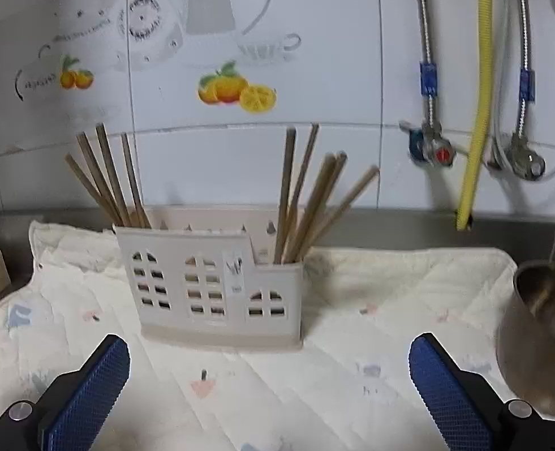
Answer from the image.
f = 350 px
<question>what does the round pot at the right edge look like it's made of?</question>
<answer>It looks like it's made of metal, probably stainless steel.</answer>
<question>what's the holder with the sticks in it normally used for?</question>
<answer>It's normally used to hold chopsticks and other utensils, letting them drain and dry.</answer>
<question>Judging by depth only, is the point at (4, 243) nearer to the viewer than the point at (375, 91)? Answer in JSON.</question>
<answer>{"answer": false}</answer>
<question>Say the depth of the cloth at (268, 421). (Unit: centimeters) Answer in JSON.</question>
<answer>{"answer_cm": 27.3}</answer>
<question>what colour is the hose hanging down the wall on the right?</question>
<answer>Yellow</answer>
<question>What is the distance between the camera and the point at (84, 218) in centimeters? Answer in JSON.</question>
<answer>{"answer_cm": 47.1}</answer>
